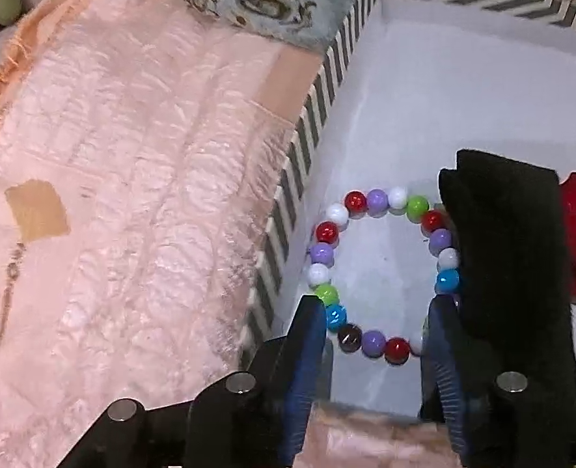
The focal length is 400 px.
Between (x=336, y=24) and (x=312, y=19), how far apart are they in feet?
0.06

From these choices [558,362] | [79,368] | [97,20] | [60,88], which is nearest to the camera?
[558,362]

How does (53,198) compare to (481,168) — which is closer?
(481,168)

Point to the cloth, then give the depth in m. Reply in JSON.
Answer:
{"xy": [117, 191], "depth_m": 0.208}

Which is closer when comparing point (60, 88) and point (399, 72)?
point (399, 72)

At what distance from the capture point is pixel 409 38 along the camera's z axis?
208 mm

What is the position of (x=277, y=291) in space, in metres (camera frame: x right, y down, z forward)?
(-0.004, 0.021, 0.142)

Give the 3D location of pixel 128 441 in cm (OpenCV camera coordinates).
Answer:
(-3.4, 4.1, 6.8)

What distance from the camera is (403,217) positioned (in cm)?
16.5

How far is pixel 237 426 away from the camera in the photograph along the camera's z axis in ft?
0.24

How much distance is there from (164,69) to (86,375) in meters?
0.19

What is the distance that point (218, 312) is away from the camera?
153mm

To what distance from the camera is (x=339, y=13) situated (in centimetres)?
21.9

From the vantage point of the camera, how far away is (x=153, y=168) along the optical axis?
20.8cm

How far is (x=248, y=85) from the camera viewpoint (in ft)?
0.72

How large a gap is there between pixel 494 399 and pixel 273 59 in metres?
0.22

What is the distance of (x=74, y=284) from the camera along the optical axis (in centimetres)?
18.9

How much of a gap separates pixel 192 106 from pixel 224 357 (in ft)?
0.47
